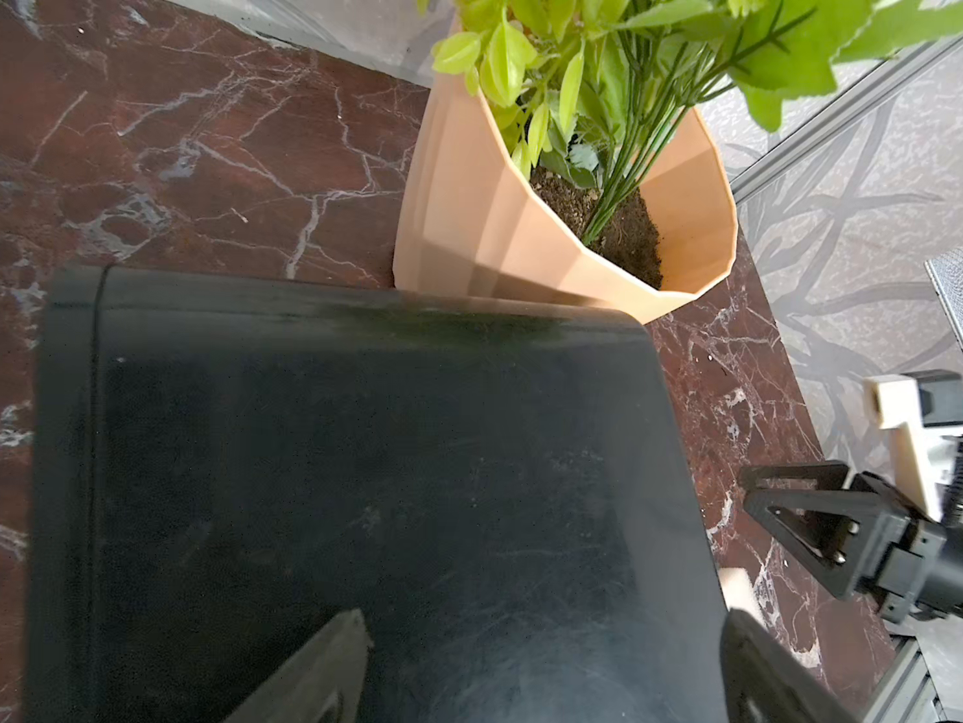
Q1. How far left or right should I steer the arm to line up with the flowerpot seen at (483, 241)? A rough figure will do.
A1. left 3 centimeters

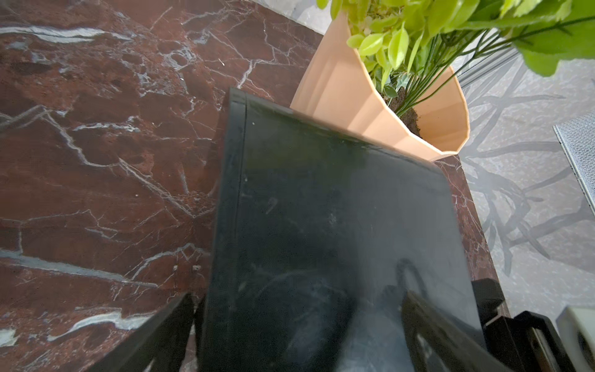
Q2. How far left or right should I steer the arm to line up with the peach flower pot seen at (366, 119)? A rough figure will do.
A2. right 6 centimeters

